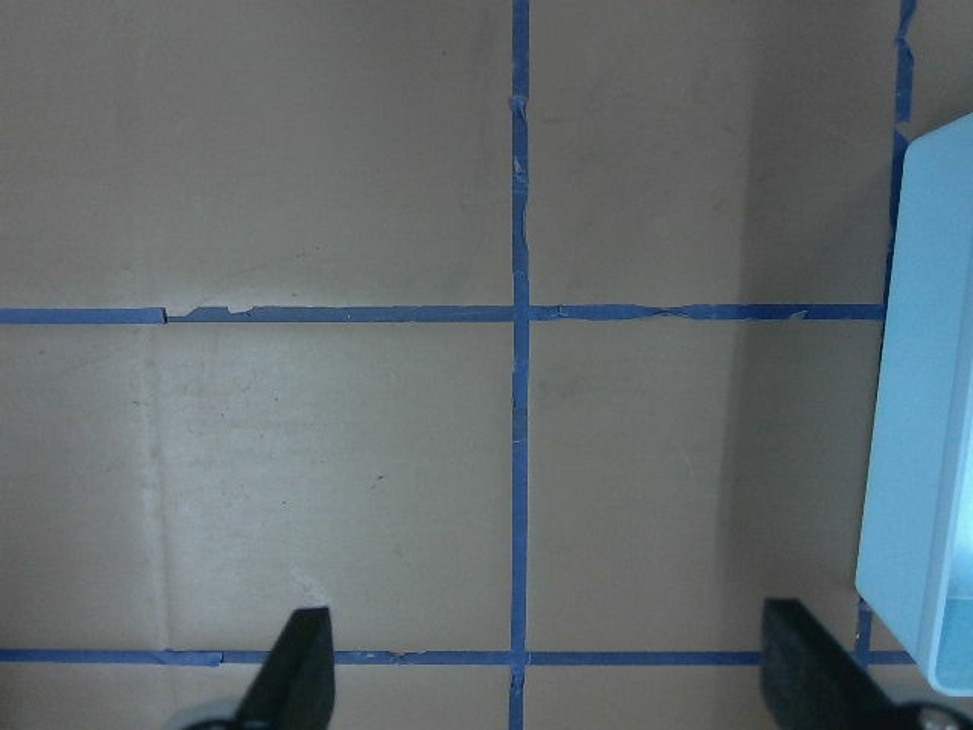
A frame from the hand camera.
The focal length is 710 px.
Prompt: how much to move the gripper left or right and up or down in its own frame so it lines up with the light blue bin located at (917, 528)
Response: 23.0 cm right, then 6.1 cm down

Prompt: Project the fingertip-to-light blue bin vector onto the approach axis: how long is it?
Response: around 23.5 cm

